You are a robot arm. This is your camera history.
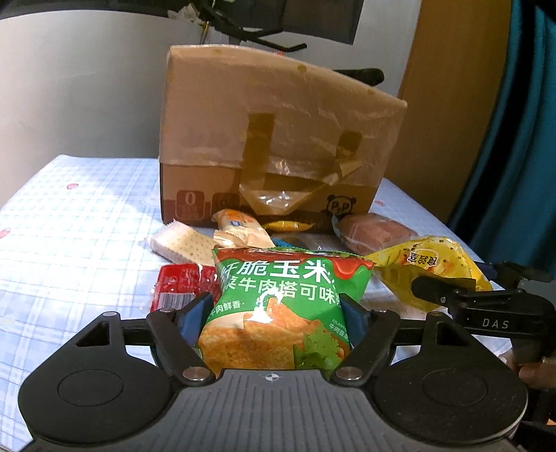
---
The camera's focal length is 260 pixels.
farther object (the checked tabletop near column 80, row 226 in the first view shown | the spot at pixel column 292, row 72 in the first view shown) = checked tabletop near column 80, row 226 in the first view shown
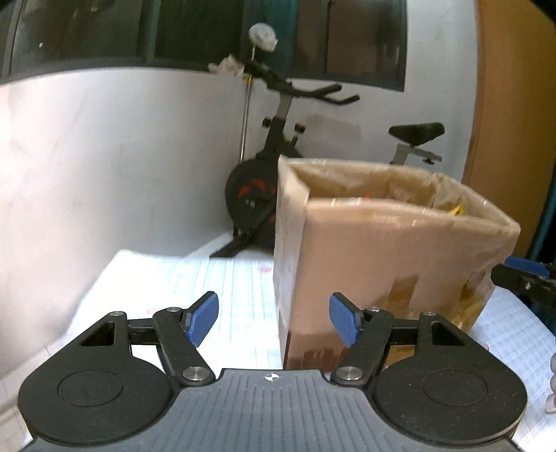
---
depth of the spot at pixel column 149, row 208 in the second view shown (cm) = 109.5
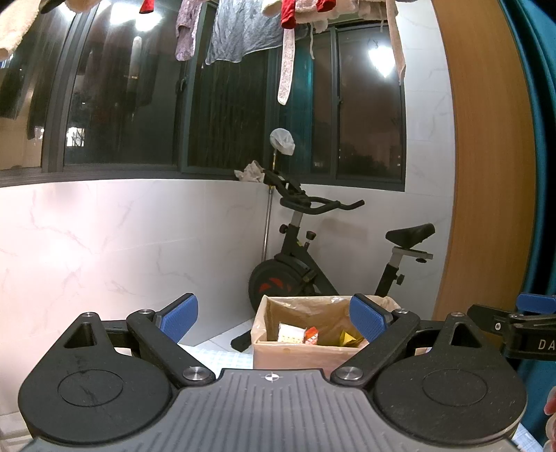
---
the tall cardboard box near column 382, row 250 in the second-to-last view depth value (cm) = 20.2
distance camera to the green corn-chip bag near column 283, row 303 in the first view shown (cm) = 11.0
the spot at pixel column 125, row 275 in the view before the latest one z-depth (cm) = 44.1
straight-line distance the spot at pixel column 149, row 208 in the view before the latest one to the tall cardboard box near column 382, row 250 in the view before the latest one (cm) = 113.0
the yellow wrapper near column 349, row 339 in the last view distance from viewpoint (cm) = 53.4
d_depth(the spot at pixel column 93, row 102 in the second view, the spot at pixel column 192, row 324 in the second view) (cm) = 61.9
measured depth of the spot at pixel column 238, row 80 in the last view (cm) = 172.8
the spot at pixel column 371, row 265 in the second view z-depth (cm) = 20.9
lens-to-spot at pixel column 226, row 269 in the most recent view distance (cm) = 158.6
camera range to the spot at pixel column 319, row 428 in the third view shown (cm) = 4.0
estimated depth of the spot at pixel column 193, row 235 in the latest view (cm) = 137.4
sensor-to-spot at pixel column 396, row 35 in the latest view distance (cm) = 60.9
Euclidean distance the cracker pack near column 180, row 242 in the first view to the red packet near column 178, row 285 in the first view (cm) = 5.7
